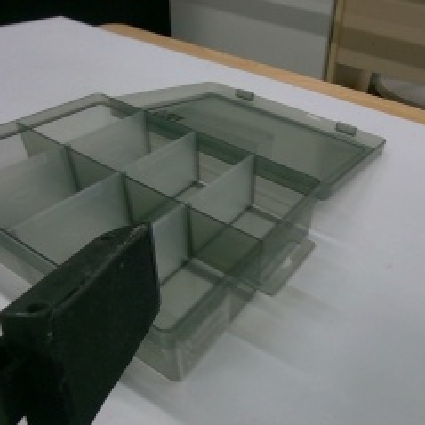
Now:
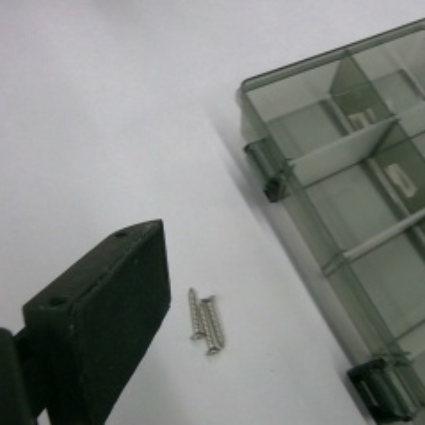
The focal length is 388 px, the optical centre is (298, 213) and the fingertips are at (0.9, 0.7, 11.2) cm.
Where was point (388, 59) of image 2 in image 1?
[76, 128]
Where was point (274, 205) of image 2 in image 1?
out of view
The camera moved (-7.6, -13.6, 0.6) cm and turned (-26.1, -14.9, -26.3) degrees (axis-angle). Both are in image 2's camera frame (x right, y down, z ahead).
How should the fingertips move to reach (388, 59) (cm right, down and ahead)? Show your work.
In image 1: (76, 128)
Lens distortion: small
Without the rotation = (76, 128) rotated by (26.1, 14.9, 26.3) degrees = (263, -161)
Shift in y = -161 - 59 = -220 px
Pixels from centre = -161 - 213 = -374 px
Depth = (focal length * move down - pixels from centre * move ahead) / shift = (388 * (-13.6) - (-374) * 0.6) / (-220) = (-5276.8 - (-224.4)) / (-220) = -5052.4 / (-220) = 23.0 cm
Right of the camera = (x - centre x) * depth / focal length = (388 - 298) * 23.0 / 388 = 5.3 cm
Down from the camera = (y - centre y) * depth / focal length = (59 - 213) * 23.0 / 388 = -9.1 cm
From the fingertips = (right, down, depth) - fingertips = (5.3, -9.1, 23.0) - (0.9, 0.7, 11.2) = (4.4, -9.8, 11.8) cm
Between the fingers? no
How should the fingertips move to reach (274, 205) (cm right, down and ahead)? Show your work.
In image 1: out of view, so can't triangulate
Depth ≈ 21.3 cm
Right of the camera = (x - centre x) * depth / focal length = (274 - 298) * 21.3 / 388 = -1.3 cm
Down from the camera = (y - centre y) * depth / focal length = (205 - 213) * 21.3 / 388 = -0.4 cm
From the fingertips = (right, down, depth) - fingertips = (-1.3, -0.4, 21.3) - (0.9, 0.7, 11.2) = (-2.2, -1.1, 10.1) cm
Between the fingers? no
